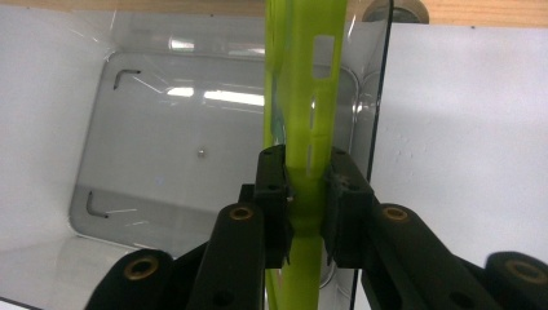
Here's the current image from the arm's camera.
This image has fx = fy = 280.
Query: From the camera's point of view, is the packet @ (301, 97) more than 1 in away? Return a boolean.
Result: True
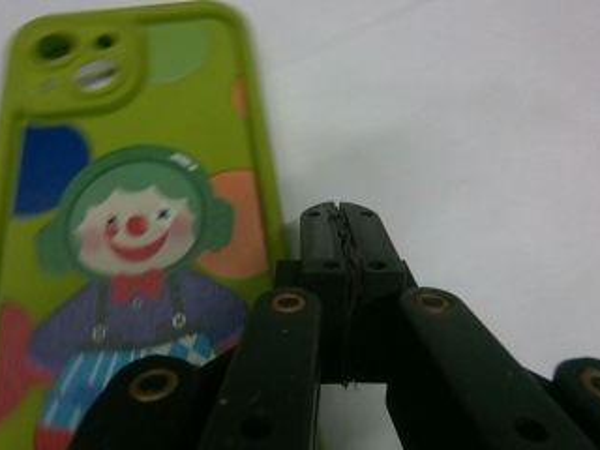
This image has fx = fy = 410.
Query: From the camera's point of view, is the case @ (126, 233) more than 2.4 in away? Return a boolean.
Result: True
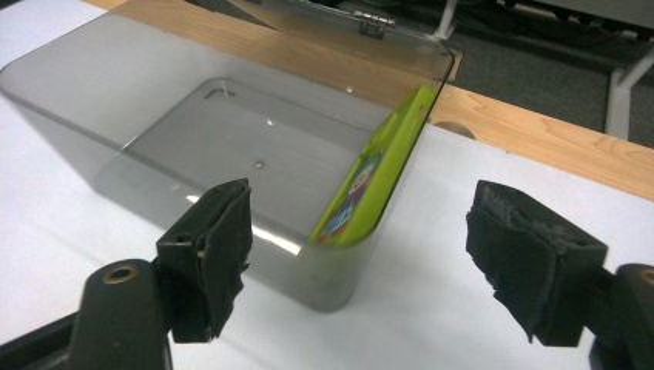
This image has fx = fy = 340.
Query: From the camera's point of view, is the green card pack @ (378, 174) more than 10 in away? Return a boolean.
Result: False
